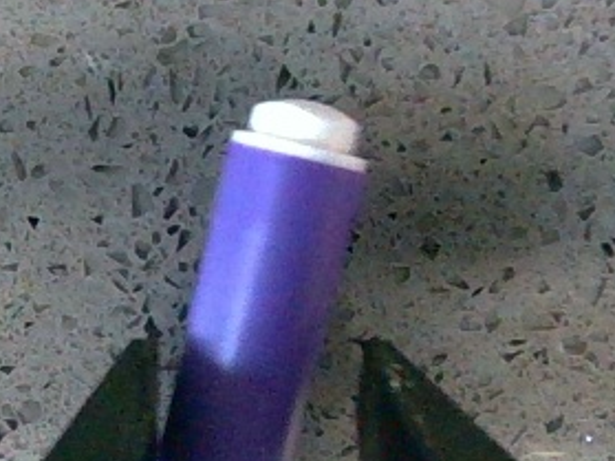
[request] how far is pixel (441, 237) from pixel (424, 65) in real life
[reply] Close to 0.8 inches.
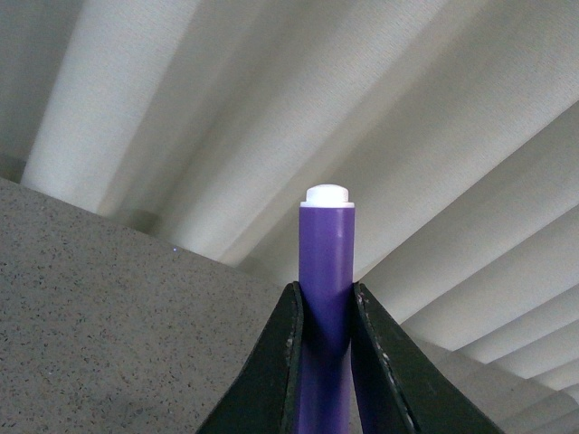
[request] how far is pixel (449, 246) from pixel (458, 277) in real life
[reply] Close to 1.9 inches.
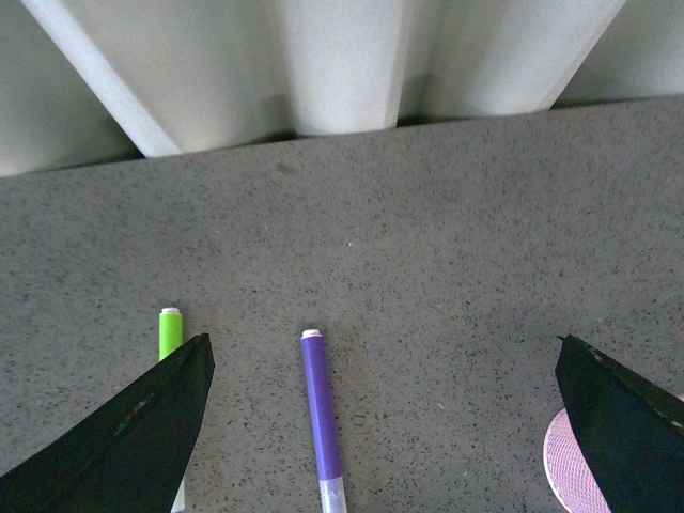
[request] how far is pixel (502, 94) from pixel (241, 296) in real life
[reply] Close to 10.7 inches.
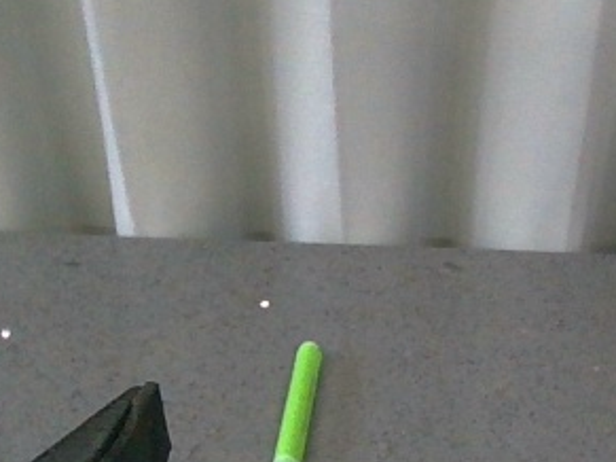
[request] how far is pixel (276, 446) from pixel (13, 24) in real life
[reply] Close to 14.0 inches.
